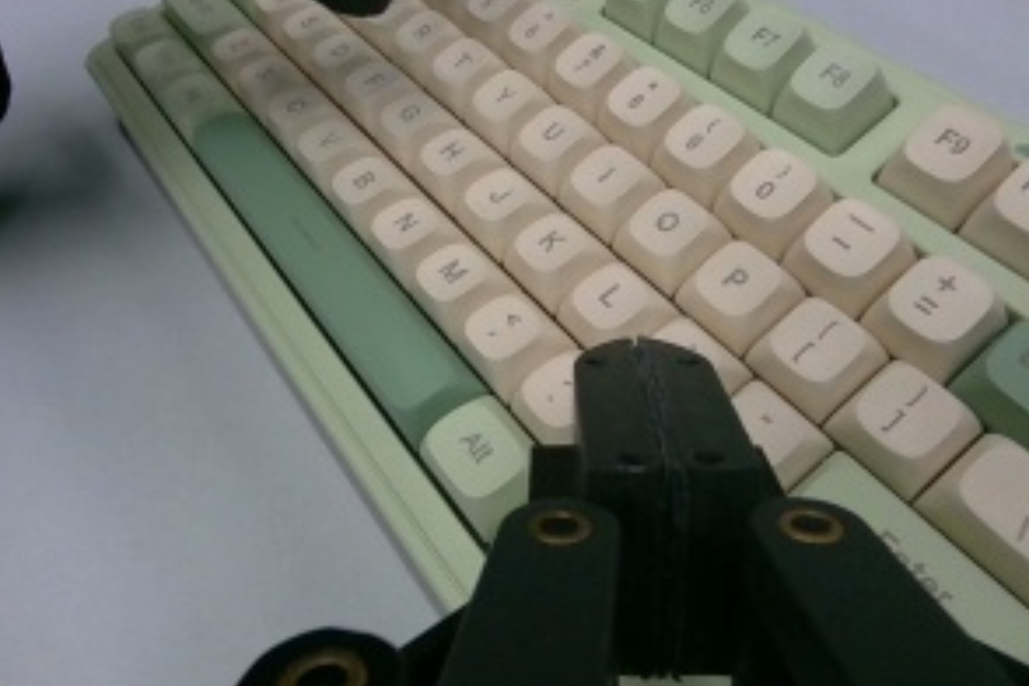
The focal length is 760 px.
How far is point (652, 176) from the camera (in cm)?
15.8
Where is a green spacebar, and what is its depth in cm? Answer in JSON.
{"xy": [418, 379], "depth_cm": 14.6}
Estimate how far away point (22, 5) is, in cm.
30.8
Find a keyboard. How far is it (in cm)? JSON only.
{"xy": [568, 159], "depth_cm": 16.6}
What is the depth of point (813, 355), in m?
0.130
